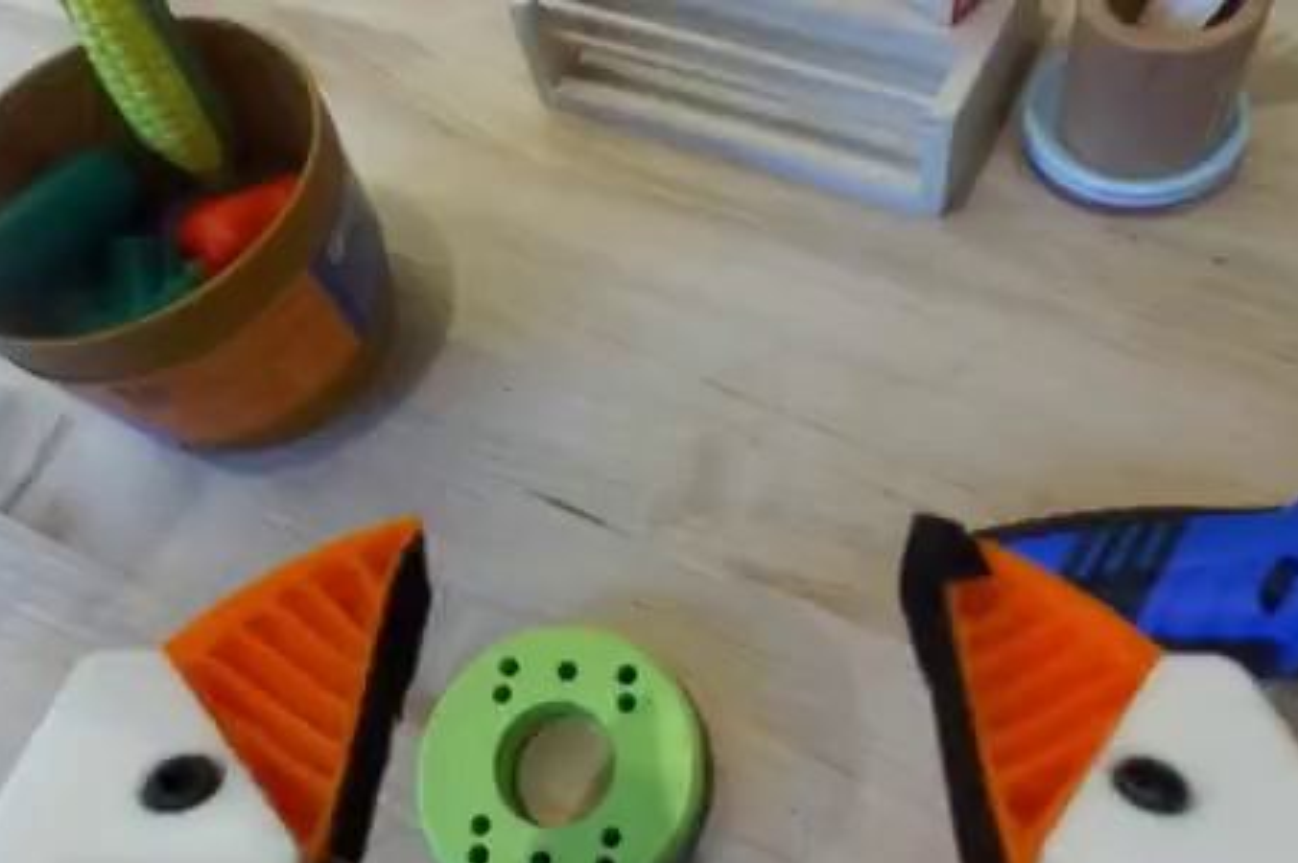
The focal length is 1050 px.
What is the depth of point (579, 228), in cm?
42.8
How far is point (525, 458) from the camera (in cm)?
38.7
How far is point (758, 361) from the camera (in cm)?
38.9
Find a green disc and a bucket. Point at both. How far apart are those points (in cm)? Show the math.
Green disc: pixel (562, 671), depth ≈ 33.5 cm
Bucket: pixel (231, 372), depth ≈ 34.5 cm
Gap in the image plane ≈ 14.6 cm
Depth gap = 34.5 - 33.5 = 1.0 cm
Total distance = √(gap in the image plane² + depth gap²) = √(14.6² + 1.0²) = 14.6 cm
